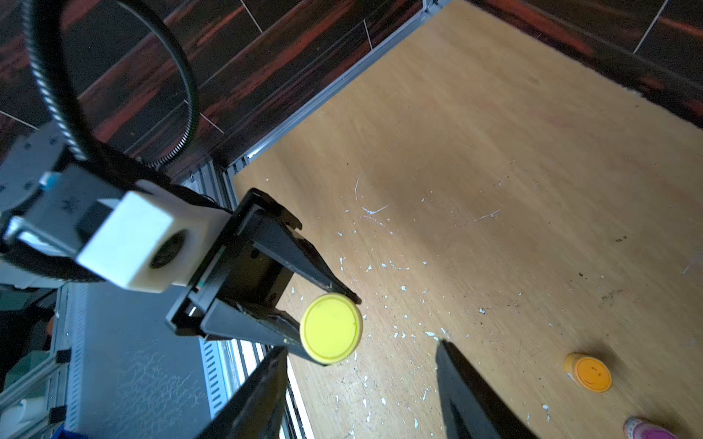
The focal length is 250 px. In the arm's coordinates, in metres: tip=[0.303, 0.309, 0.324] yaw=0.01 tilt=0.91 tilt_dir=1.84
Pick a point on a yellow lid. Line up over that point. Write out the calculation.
Yellow lid: at (330, 323)
Where the gripper would land: (423, 339)
Error right in the image: about -0.024 m
Error up in the image: about 0.012 m
Image right, in the arm's axes = (cos(yaw), sin(yaw)) = (cos(0.01), sin(0.01)) = (1.000, 0.010)
Image up, in the arm's axes = (-sin(yaw), cos(yaw)) = (-0.010, 1.000)
Move = error right * image right + error up * image up = -0.024 * (1.000, 0.010) + 0.012 * (-0.010, 1.000) = (-0.024, 0.012) m
Target = tip + move = (0.303, 0.309) + (-0.024, 0.012) = (0.279, 0.321) m
Distance to move = sqrt((-0.024)^2 + 0.012^2) = 0.027 m
Lined up already (within 0.02 m)? 0.027 >= 0.02, so no
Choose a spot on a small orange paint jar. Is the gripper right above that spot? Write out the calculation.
Small orange paint jar: at (587, 371)
Where the gripper would land: (423, 339)
Error right in the image: about 0.180 m
Error up in the image: about -0.027 m
Image right, in the arm's axes = (cos(yaw), sin(yaw)) = (cos(0.01), sin(0.01)) = (1.000, 0.010)
Image up, in the arm's axes = (-sin(yaw), cos(yaw)) = (-0.010, 1.000)
Move = error right * image right + error up * image up = 0.180 * (1.000, 0.010) + (-0.027) * (-0.010, 1.000) = (0.180, -0.025) m
Target = tip + move = (0.303, 0.309) + (0.180, -0.025) = (0.483, 0.284) m
Distance to move = sqrt(0.180^2 + (-0.025)^2) = 0.182 m
Lined up (within 0.02 m)? 0.182 >= 0.02, so no
